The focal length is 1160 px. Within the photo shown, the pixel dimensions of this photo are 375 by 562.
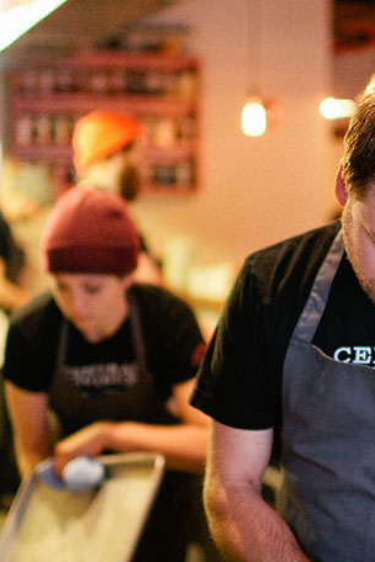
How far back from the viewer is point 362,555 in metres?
1.72

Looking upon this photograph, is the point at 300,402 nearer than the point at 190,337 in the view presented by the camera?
Yes

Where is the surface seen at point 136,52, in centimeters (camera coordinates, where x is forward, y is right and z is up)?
(778, -34, 152)

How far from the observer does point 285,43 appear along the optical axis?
7887mm

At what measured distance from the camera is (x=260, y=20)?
25.9 feet

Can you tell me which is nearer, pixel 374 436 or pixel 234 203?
pixel 374 436

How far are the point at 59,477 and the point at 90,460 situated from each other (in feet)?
0.26

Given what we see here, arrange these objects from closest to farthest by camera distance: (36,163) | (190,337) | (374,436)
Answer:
(374,436)
(190,337)
(36,163)

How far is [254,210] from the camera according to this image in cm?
789

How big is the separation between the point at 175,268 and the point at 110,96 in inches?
51.8

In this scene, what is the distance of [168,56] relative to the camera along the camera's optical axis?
7784 mm

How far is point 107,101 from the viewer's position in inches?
308

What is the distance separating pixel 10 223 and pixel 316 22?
121 inches

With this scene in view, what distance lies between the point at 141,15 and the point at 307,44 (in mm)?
4406

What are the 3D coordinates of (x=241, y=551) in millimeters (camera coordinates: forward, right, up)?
(1804, 84, -424)

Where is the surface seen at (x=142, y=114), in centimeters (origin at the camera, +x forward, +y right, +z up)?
(774, -29, 111)

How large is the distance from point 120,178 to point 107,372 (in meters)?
1.84

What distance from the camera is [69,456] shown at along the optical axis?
2.72m

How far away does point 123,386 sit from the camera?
3.01m

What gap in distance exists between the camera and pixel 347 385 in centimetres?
175

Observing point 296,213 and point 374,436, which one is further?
point 296,213

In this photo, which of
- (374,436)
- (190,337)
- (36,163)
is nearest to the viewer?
(374,436)

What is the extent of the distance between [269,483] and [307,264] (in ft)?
5.83
